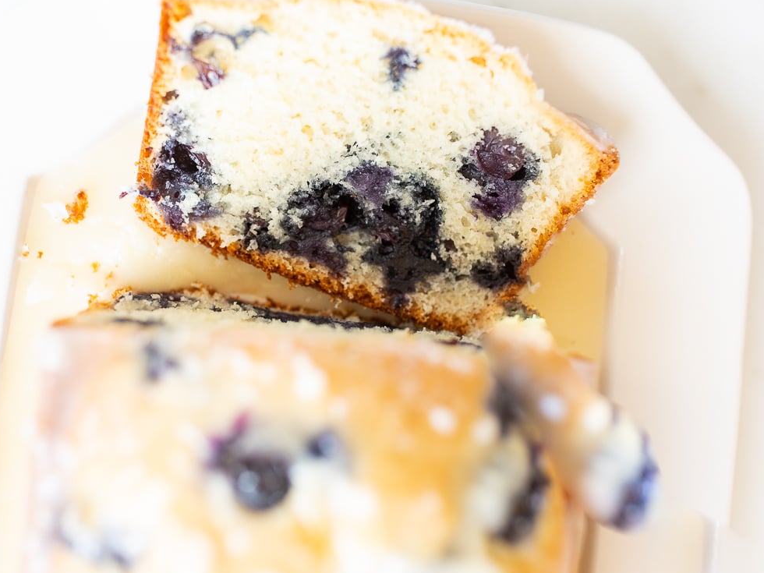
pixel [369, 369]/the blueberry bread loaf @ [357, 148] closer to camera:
Pixel [369, 369].
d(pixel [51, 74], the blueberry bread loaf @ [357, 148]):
3.0 inches.
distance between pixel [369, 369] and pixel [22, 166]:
4.6 inches.
